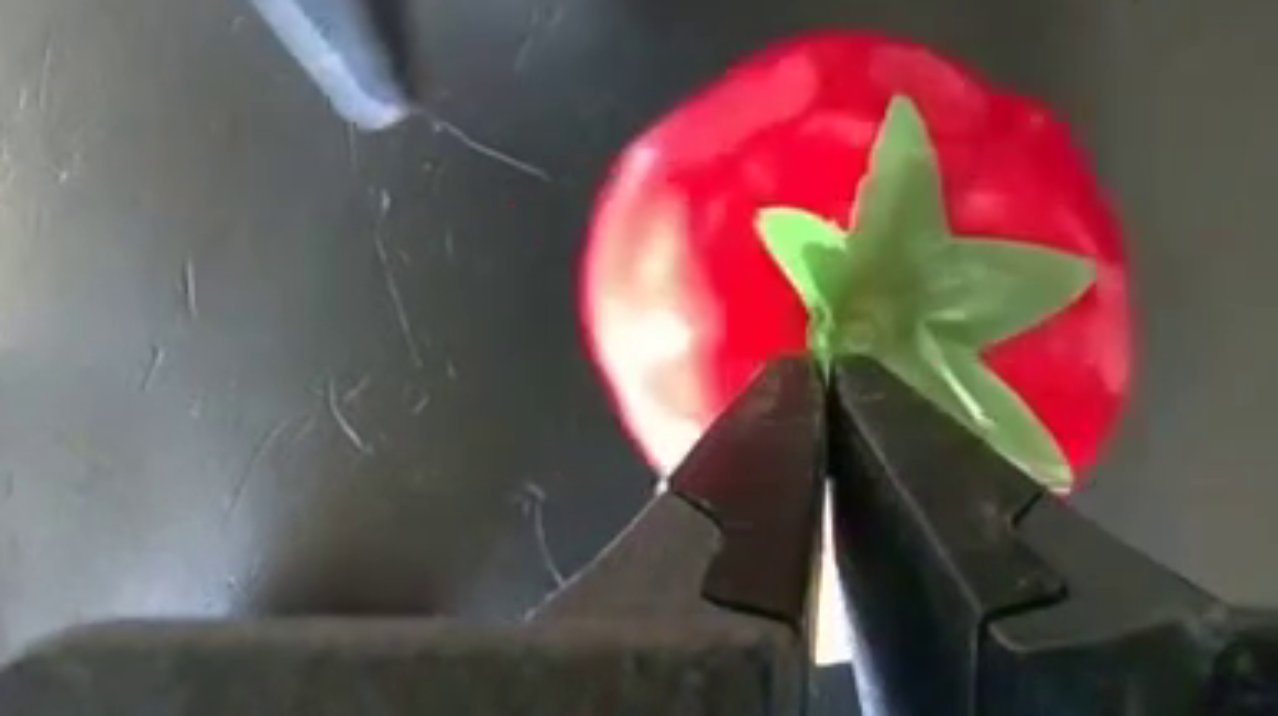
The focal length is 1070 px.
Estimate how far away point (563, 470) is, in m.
0.247
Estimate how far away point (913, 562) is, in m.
0.072
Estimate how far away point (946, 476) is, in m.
0.076
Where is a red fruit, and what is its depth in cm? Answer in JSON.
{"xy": [929, 295], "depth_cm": 11.4}
